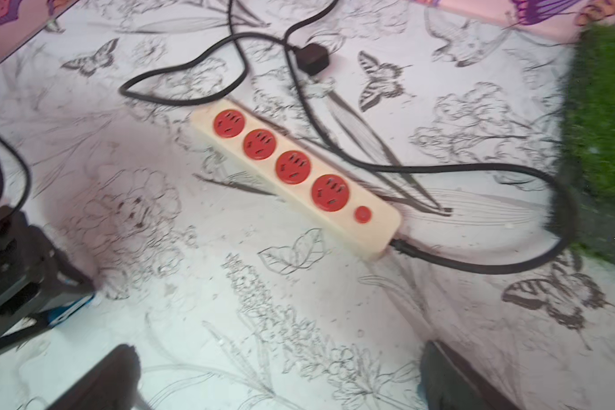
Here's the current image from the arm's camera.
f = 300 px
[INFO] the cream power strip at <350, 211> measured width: 5.2 cm
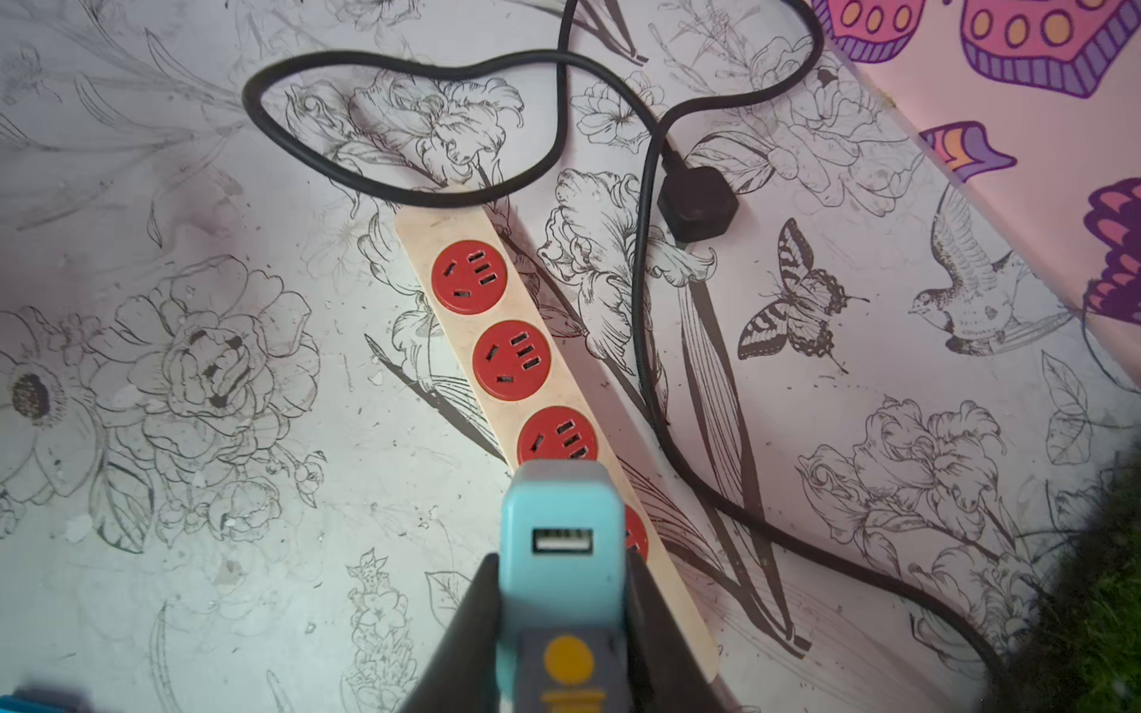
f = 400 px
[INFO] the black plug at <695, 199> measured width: 3.8 cm
